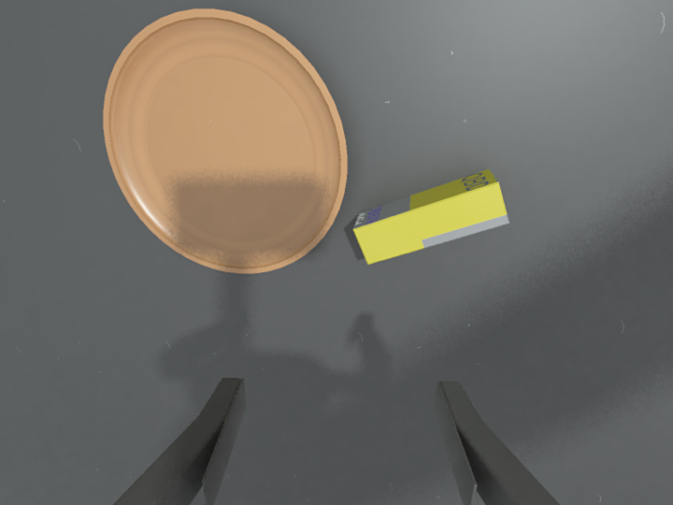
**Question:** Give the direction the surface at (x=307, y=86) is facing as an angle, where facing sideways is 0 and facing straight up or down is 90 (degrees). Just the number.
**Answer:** 65

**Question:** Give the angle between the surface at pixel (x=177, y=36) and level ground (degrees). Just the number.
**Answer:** 25

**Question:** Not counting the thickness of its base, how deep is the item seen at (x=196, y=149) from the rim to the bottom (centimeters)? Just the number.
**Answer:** 0.9

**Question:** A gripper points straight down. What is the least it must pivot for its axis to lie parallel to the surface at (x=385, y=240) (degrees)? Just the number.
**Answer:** 90

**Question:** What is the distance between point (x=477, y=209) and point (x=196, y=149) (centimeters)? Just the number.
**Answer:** 17.1

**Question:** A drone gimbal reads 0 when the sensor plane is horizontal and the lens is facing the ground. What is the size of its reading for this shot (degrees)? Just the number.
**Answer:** 28

